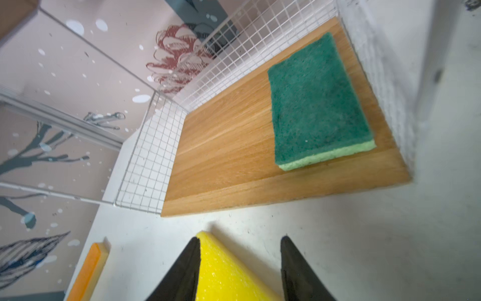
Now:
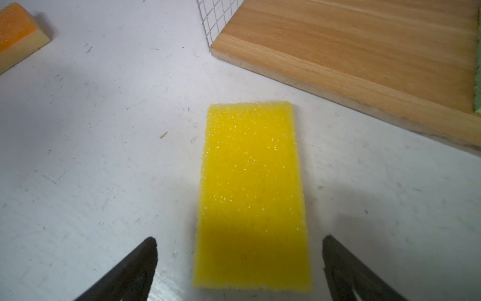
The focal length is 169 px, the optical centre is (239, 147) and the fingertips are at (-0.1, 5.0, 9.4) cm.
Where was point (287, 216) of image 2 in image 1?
out of view
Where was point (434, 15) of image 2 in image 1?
[254, 108]
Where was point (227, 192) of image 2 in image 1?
out of view
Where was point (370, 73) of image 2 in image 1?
[229, 179]
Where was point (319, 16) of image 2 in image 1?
[203, 155]
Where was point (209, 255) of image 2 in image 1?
out of view
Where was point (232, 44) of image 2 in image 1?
[169, 207]
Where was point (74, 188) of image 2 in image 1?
out of view
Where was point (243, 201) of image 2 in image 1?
out of view
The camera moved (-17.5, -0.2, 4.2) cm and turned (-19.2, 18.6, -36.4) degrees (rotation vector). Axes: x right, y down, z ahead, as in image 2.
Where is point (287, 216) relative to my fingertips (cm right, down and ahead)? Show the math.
Same point in image 1: out of view, so can't triangulate
Depth by eye ≈ 10.5 cm
Right of the camera ≈ 2.9 cm
Down from the camera ≈ 4.0 cm
Offset = (right, down, depth) − fingertips = (2.9, 4.0, 10.5) − (-0.1, 5.0, 9.4) = (3.0, -1.0, 1.1) cm
Would the fingertips close on that exact spot? maybe
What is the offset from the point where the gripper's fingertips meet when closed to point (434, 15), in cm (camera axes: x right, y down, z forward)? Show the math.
Same point in image 1: (254, 108)
Lens distortion: small
Corrected for the turn = (254, 108) rotated by (19.2, -18.6, 36.4) degrees = (243, 46)
Shift in x = 243 − 434 = -191 px
Pixels from centre = 243 − 239 = 4 px
Depth = (focal length × move right − pixels from centre × move ahead) / shift = (169 × (-17.5) − 4 × 4.2) / (-191) = (-2957.5 − 16.8) / (-191) = -2974.3 / (-191) = 15.6 cm
Right of the camera ≈ 18.0 cm
Down from the camera ≈ -11.5 cm
Offset = (right, down, depth) − fingertips = (18.0, -11.5, 15.6) − (-0.1, 5.0, 9.4) = (18.1, -16.5, 6.2) cm
Would the fingertips close on that exact spot? no
